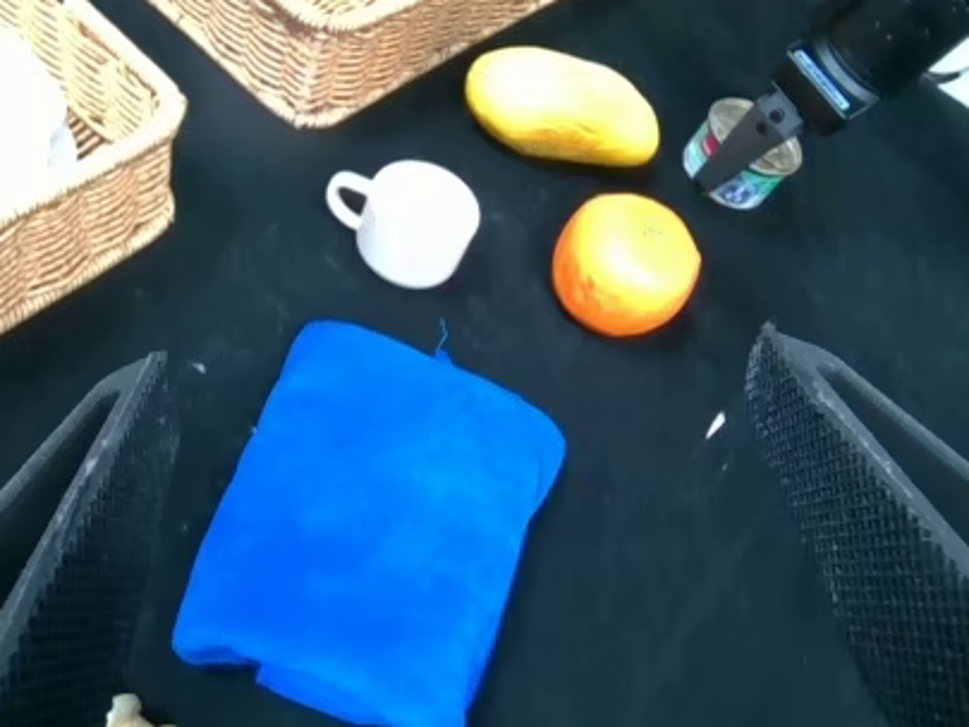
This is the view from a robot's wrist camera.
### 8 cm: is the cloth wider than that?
yes

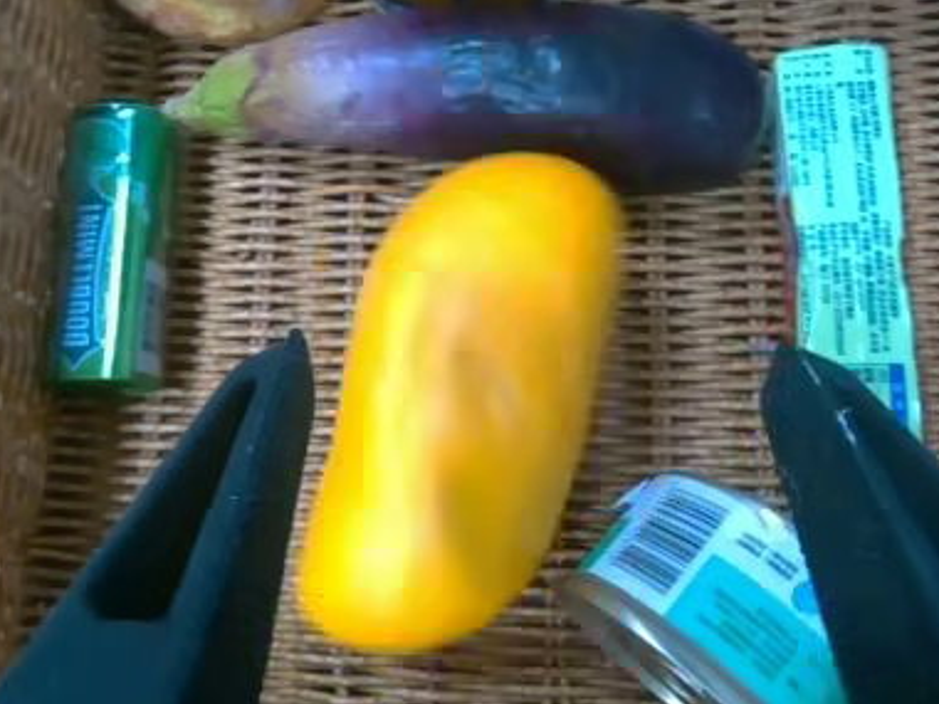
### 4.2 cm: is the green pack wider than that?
no

